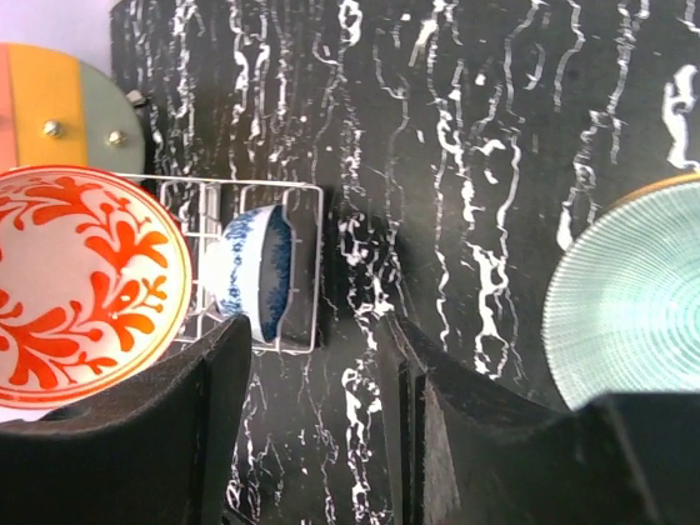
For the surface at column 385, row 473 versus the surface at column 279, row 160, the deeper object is the surface at column 279, row 160.
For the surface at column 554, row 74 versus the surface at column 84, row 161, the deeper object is the surface at column 84, row 161.
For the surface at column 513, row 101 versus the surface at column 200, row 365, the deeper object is the surface at column 513, row 101.
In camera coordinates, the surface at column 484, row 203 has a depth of 34.1 cm.
